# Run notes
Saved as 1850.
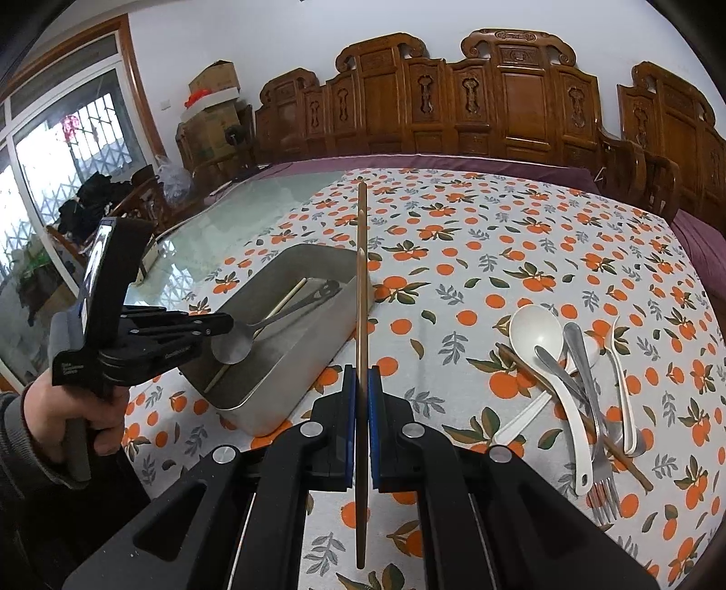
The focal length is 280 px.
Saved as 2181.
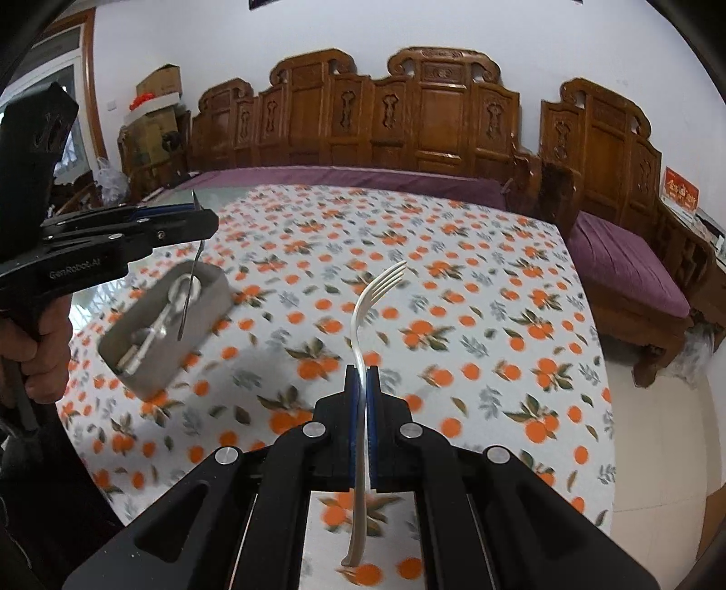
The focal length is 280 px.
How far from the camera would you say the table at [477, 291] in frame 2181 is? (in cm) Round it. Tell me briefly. Approximately 37 centimetres.
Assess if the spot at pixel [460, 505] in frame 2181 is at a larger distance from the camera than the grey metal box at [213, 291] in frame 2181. no
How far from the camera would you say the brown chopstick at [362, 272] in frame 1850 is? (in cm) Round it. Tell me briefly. 14 centimetres from the camera.
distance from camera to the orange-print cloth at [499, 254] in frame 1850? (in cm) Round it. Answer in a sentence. I'd estimate 33 centimetres.
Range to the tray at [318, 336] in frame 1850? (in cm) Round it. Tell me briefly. Close to 24 centimetres.
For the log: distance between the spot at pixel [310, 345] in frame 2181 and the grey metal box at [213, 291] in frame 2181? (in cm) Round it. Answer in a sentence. It's about 15 centimetres.
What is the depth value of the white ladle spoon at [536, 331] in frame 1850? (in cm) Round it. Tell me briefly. 22 centimetres or so.
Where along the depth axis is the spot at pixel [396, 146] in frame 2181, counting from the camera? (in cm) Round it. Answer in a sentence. It's about 114 centimetres away.
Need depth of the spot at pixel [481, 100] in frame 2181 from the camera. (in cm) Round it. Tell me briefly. Approximately 89 centimetres.
